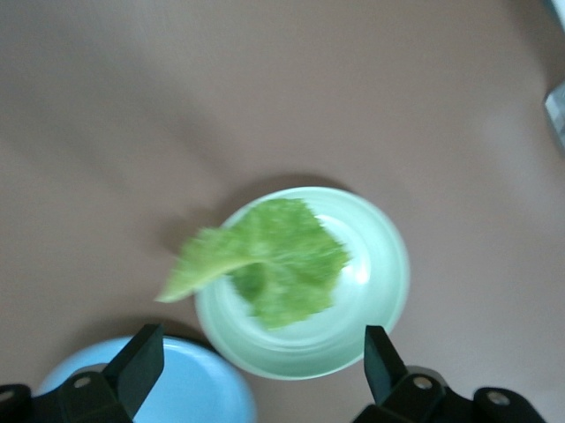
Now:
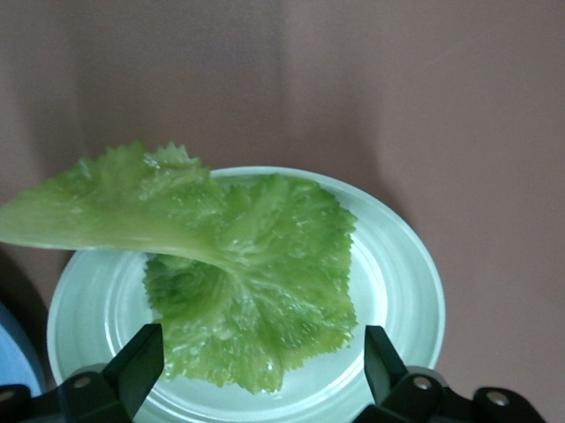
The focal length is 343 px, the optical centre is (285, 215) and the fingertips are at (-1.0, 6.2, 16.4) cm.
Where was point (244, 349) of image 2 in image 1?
[300, 292]
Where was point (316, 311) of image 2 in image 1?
[317, 252]
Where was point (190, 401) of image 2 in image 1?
[300, 338]
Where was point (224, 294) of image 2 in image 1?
[268, 272]
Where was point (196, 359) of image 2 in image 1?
[282, 312]
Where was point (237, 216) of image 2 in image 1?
[248, 237]
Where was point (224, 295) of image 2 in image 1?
[268, 273]
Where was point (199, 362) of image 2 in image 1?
[284, 312]
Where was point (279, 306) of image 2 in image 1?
[298, 262]
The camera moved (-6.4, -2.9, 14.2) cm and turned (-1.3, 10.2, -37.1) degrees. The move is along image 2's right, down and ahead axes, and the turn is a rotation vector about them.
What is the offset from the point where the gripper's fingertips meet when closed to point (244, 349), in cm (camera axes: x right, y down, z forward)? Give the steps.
In image 1: (300, 292)
Lens distortion: small
Without the rotation = (300, 292) rotated by (1.3, -10.2, 37.1) degrees = (195, 260)
Parallax in y = 260 - 349 = -89 px
Pixels from centre = 260 - 215 = 45 px
Depth = (focal length * move down - pixels from centre * move ahead) / parallax = (343 * (-2.9) - 45 * 14.2) / (-89) = (-994.7 - 639) / (-89) = -1633.7 / (-89) = 18.4 cm
Right of the camera = (x - centre x) * depth / focal length = (244 - 285) * 18.4 / 343 = -2.2 cm
Down from the camera = (y - centre y) * depth / focal length = (349 - 215) * 18.4 / 343 = 7.2 cm
From the fingertips = (right, down, depth) - fingertips = (-2.2, 7.2, 18.4) - (-1.0, 6.2, 16.4) = (-1.2, 1.0, 2.0) cm
If I closed now, would that point be between the fingertips? no
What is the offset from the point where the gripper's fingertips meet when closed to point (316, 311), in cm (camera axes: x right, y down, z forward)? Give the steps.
In image 1: (317, 252)
Lens distortion: small
Without the rotation = (317, 252) rotated by (1.3, -10.2, 37.1) degrees = (233, 237)
Parallax in x = 233 - 316 = -83 px
Pixels from centre = 233 - 285 = -52 px
Depth = (focal length * move right - pixels from centre * move ahead) / parallax = (343 * (-6.4) - (-52) * 14.2) / (-83) = (-2195.2 - (-738.4)) / (-83) = -1456.8 / (-83) = 17.6 cm
Right of the camera = (x - centre x) * depth / focal length = (316 - 285) * 17.6 / 343 = 1.6 cm
Down from the camera = (y - centre y) * depth / focal length = (311 - 215) * 17.6 / 343 = 4.9 cm
From the fingertips = (right, down, depth) - fingertips = (1.6, 4.9, 17.6) - (-1.0, 6.2, 16.4) = (2.6, -1.3, 1.2) cm
If I closed now, would that point be between the fingertips? maybe
